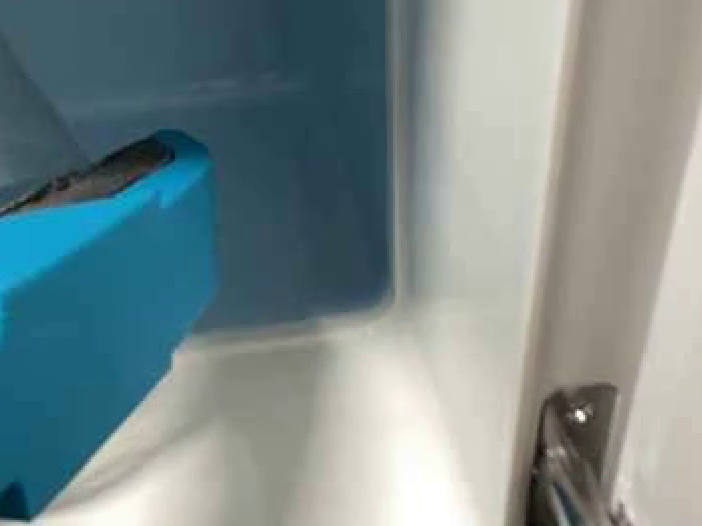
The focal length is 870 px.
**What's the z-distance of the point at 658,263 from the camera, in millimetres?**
roughly 116 mm

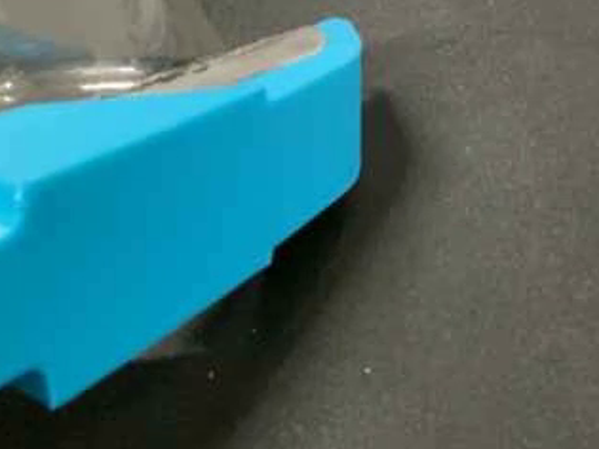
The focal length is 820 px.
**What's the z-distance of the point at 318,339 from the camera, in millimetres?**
roughly 152 mm

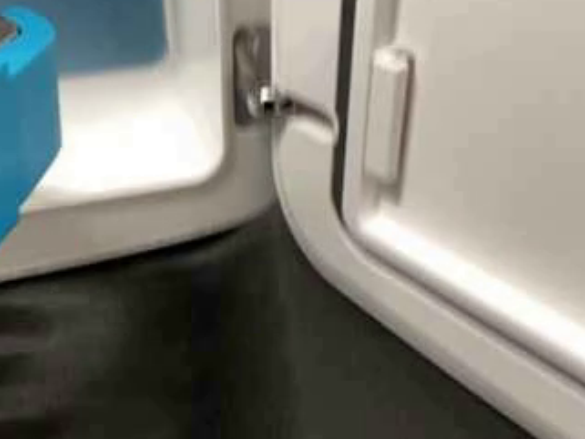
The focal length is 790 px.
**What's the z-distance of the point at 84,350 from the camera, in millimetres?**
roughly 229 mm

